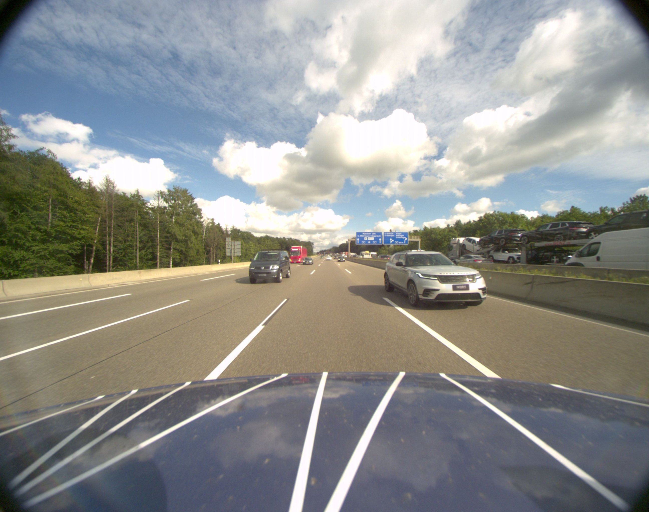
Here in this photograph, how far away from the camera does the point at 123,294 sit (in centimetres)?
1153

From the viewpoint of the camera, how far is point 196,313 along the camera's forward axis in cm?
714

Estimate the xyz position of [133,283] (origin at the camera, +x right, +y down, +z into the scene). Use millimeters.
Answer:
(-13385, 1770, 15851)

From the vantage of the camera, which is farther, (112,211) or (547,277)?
(112,211)

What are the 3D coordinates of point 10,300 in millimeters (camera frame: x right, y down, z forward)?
(-13621, 1828, 9835)

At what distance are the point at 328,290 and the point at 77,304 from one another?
1019 cm

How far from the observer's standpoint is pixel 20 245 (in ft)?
96.7

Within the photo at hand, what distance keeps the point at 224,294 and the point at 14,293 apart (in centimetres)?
928

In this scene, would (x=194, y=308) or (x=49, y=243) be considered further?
(x=49, y=243)

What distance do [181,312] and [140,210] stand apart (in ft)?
202

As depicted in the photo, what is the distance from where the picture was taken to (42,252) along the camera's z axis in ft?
98.1

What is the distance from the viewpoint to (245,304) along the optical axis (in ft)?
26.8

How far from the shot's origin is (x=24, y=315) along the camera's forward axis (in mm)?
7353

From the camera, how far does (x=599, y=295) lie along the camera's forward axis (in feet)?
17.7

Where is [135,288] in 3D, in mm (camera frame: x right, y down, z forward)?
(-11492, 1811, 13792)

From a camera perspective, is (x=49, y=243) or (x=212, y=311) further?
(x=49, y=243)

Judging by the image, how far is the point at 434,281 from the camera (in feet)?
27.4

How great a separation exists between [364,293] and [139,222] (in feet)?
172

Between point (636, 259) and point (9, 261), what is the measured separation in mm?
57351

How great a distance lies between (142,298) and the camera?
10218mm

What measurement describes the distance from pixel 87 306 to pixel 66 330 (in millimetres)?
3826

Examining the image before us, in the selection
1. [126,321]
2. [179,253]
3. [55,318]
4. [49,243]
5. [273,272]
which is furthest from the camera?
[179,253]

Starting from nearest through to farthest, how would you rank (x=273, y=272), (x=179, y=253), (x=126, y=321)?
1. (x=126, y=321)
2. (x=273, y=272)
3. (x=179, y=253)
